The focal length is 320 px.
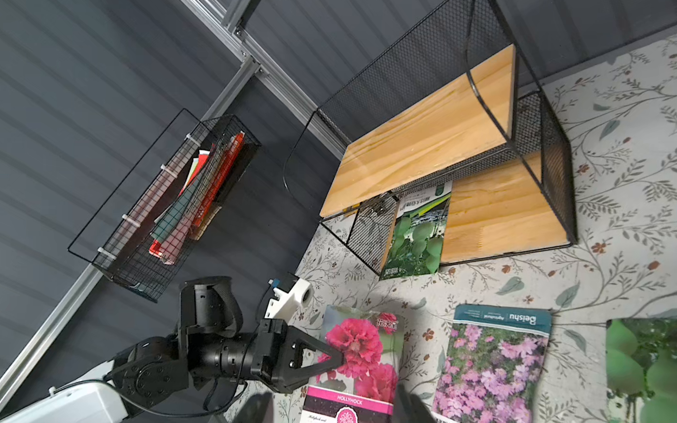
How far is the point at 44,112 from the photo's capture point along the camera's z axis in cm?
61.5

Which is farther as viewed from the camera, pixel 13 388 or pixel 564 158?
pixel 13 388

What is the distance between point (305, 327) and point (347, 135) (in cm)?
56.1

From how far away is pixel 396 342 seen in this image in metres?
0.41

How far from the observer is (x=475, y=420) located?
1.098 feet

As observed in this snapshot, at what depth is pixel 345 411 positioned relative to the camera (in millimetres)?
369

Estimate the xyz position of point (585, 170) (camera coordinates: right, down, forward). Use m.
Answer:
(0.313, -0.048, 0.416)

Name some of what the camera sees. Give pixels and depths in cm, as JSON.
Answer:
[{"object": "hollyhock bag", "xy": [353, 392], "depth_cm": 37.9}]

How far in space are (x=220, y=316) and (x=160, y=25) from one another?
0.67 m

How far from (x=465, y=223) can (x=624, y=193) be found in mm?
185

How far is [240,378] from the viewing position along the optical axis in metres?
0.41

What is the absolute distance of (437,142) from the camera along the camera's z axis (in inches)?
15.12

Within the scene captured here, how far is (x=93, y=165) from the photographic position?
65.3cm

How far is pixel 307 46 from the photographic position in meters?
0.80

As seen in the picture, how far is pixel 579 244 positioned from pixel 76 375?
84.2cm

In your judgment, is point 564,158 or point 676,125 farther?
point 564,158

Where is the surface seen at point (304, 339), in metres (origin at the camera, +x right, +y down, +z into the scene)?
(-0.044, 0.157, 0.418)

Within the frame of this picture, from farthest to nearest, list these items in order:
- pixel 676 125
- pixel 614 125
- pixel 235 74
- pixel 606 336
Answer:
1. pixel 235 74
2. pixel 614 125
3. pixel 676 125
4. pixel 606 336
